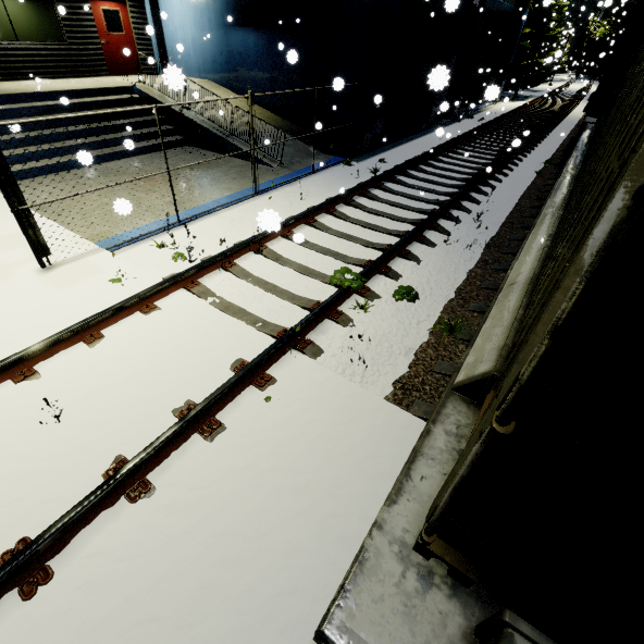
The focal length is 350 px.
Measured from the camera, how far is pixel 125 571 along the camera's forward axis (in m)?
2.42

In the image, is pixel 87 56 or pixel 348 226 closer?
pixel 348 226

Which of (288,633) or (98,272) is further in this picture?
(98,272)

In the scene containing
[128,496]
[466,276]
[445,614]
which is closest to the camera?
[445,614]

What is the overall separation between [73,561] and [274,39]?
15.0 meters

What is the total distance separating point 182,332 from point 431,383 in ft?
10.3

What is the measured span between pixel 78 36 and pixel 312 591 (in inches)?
709

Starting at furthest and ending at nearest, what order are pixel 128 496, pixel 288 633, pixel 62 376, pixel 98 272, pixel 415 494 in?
1. pixel 98 272
2. pixel 62 376
3. pixel 128 496
4. pixel 288 633
5. pixel 415 494

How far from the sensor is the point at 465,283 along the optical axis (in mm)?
6018

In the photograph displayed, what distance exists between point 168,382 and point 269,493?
170cm

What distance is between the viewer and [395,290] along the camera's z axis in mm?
5413

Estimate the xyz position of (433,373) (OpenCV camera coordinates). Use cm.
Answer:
(135, 63, 426)

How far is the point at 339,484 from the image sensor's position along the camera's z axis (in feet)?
9.93

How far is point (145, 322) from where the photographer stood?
4.49m

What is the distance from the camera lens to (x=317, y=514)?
2834 millimetres

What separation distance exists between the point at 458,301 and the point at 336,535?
158 inches

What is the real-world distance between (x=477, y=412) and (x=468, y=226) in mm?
6752

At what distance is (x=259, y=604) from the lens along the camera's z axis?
7.70 feet

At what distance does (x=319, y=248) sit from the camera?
254 inches

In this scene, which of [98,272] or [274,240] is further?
[274,240]

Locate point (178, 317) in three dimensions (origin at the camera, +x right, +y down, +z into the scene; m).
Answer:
(-1.92, -0.06, 4.62)

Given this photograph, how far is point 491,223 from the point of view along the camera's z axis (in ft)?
26.5

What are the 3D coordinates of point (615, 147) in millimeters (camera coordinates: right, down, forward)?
(1467, -874, 1793)
